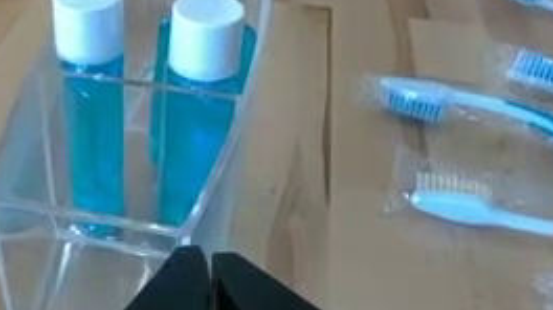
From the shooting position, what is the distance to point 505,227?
292mm

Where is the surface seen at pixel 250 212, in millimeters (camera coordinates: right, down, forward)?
(-12, 23, 279)

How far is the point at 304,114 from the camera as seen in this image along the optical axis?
334 millimetres

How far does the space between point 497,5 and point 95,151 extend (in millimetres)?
303

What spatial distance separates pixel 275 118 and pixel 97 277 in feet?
0.409

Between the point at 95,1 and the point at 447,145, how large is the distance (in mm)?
187

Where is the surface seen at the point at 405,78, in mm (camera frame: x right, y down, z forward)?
(64, -39, 369)

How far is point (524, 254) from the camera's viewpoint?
0.930ft

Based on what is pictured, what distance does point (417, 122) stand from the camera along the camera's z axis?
34.1cm

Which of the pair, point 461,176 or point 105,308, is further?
point 461,176

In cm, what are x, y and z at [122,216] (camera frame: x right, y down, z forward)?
(-5.9, 2.4, 25.3)

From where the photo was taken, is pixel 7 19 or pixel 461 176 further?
pixel 7 19

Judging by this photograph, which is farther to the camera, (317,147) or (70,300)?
(317,147)

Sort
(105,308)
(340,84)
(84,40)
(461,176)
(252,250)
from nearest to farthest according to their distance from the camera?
(84,40), (105,308), (252,250), (461,176), (340,84)

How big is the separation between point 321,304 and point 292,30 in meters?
0.188

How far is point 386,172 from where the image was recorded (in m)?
0.310

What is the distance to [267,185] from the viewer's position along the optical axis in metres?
0.293

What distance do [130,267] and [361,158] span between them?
0.392 ft

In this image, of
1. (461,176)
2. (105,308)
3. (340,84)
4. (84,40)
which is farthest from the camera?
(340,84)

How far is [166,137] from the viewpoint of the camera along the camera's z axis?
231mm

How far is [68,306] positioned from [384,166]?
0.502 feet

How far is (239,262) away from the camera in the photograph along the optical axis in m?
0.103

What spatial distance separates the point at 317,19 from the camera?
0.405 m
